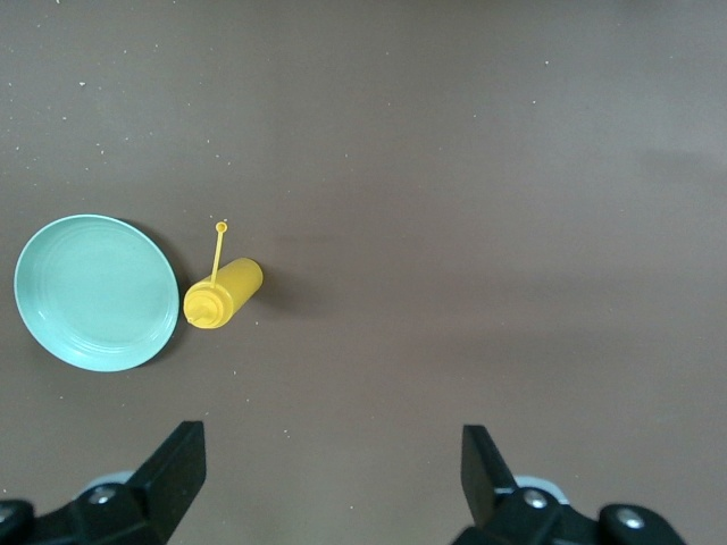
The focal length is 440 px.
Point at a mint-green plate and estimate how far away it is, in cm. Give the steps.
Location: (97, 295)
Opposite edges: (15, 292), (177, 292)
Apparent size = 177 - 15 = 162 px
Real size ≈ 19.5 cm
Distance = focal length × real size / apparent size = 440 × 19.5 / 162 = 53.0 cm
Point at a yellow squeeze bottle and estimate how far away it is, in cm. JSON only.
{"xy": [218, 295], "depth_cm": 41.5}
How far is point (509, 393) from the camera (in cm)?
59.6
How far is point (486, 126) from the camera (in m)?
0.526
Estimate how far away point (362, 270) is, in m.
0.558
